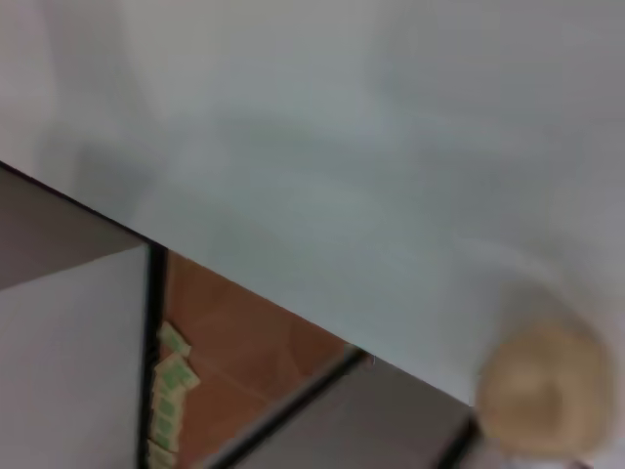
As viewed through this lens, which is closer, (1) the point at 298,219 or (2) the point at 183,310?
(1) the point at 298,219

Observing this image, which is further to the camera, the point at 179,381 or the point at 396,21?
the point at 179,381

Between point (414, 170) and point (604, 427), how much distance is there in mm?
137

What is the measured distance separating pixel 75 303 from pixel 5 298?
193 mm

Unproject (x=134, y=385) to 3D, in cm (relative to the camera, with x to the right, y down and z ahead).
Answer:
(-53.0, 42.9, 170.9)

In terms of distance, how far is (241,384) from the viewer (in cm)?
161.7

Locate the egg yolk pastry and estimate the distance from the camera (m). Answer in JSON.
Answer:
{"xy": [542, 388], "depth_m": 0.234}

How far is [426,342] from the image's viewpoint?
31.1cm

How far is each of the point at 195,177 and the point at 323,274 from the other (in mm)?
107

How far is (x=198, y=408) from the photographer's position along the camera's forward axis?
5.733ft

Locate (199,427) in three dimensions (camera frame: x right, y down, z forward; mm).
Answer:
(-355, 570, 1769)

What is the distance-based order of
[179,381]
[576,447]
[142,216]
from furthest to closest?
[179,381]
[142,216]
[576,447]

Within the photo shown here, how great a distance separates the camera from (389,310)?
318 mm

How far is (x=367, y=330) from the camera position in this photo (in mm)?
330

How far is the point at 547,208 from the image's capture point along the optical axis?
25.8cm

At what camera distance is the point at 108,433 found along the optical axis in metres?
1.73

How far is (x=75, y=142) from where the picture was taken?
431 mm

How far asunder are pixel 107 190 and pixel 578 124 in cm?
31.5
